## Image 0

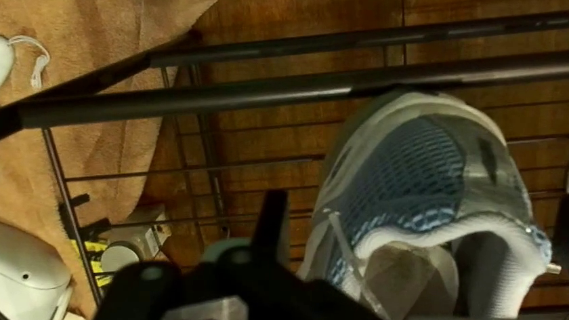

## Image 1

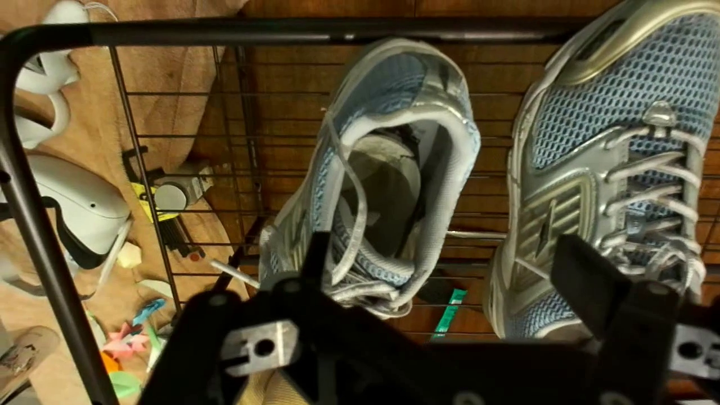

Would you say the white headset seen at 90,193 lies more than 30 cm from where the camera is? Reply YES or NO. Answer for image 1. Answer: YES
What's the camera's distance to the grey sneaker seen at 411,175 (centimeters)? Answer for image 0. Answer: About 17.5 cm from the camera.
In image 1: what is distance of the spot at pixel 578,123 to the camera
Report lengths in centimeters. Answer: I'd say 23.2 cm.
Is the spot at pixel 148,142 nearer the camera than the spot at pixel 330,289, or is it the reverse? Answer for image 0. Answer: Closer: the spot at pixel 330,289
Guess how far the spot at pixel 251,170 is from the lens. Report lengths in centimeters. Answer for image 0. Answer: Around 61.0 cm.
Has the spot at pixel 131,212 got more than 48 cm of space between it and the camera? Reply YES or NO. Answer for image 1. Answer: YES
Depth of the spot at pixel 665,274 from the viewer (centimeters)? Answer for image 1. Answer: 21.0 cm or so.
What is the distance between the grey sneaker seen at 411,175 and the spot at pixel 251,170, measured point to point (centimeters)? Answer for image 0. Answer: Best guess: 44.4 cm.
